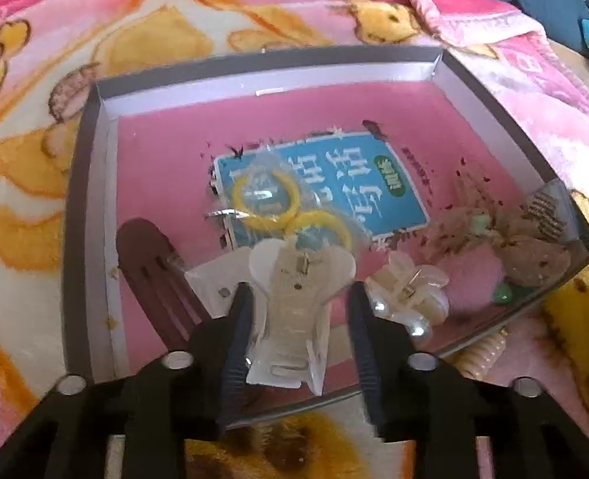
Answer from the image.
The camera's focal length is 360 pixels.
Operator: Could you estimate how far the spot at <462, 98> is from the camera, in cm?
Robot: About 27.4 cm from the camera.
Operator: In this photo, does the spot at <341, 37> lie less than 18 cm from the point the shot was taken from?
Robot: Nope
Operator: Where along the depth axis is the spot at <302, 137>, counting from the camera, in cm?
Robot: I'd say 24.2 cm.
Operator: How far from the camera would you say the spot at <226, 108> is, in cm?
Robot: The depth is 25.3 cm.
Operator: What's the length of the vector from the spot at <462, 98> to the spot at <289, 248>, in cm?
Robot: Approximately 23.9 cm.
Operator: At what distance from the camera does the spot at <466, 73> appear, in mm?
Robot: It's 262 mm away.
